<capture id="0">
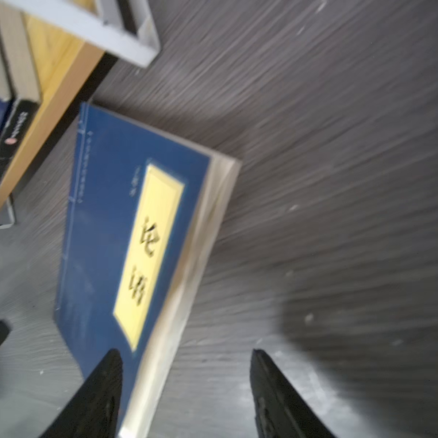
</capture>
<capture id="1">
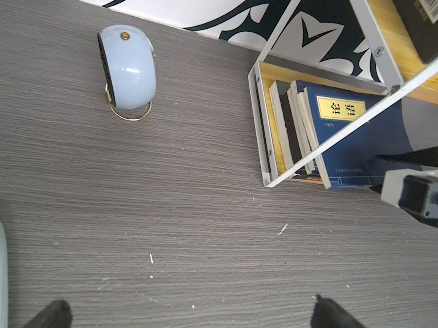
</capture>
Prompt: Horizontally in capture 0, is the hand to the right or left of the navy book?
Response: Right.

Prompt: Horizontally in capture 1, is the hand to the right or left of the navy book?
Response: Left.

